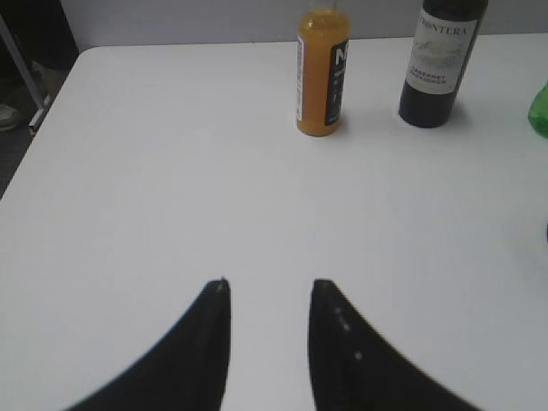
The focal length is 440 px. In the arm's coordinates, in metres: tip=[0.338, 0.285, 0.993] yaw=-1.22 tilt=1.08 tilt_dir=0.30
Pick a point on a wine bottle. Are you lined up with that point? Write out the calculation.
Wine bottle: at (441, 59)
Going straight down, the gripper lands: below the picture
Error right in the picture ≈ 0.187 m
Error up in the picture ≈ 0.344 m
Picture right, in the arm's axes = (cos(yaw), sin(yaw)) = (cos(-1.22), sin(-1.22)) = (0.344, -0.939)
Picture up, in the arm's axes = (-sin(yaw), cos(yaw)) = (0.939, 0.344)
Move = error right × picture right + error up × picture up = 0.187 × (0.344, -0.939) + 0.344 × (0.939, 0.344) = (0.387, -0.057) m
Goal = tip + move = (0.338, 0.285) + (0.387, -0.057) = (0.725, 0.228) m
Length of the move = √(0.387² + (-0.057)²) = 0.391 m
Lined up (within 0.02 m)? 0.391 ≥ 0.02, so no
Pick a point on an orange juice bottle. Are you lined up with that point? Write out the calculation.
Orange juice bottle: at (322, 64)
Going straight down, the gripper lands: below the picture
Error right in the picture ≈ 0.068 m
Error up in the picture ≈ 0.337 m
Picture right, in the arm's axes = (cos(yaw), sin(yaw)) = (cos(-1.22), sin(-1.22)) = (0.344, -0.939)
Picture up, in the arm's axes = (-sin(yaw), cos(yaw)) = (0.939, 0.344)
Move = error right × picture right + error up × picture up = 0.068 × (0.344, -0.939) + 0.337 × (0.939, 0.344) = (0.340, 0.052) m
Goal = tip + move = (0.338, 0.285) + (0.340, 0.052) = (0.678, 0.337) m
Length of the move = √(0.340² + 0.052²) = 0.344 m
Lined up (within 0.02 m)? 0.344 ≥ 0.02, so no
